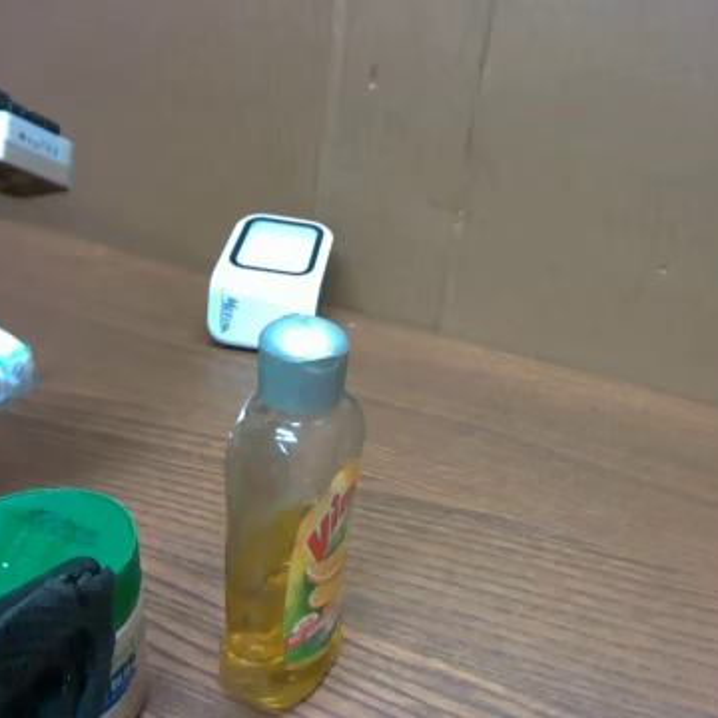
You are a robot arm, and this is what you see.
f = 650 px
Q: distance gripper fingertips→the yellow bottle at <302, 425>?
1. 13.8 centimetres
2. 30.3 centimetres
A: 1.
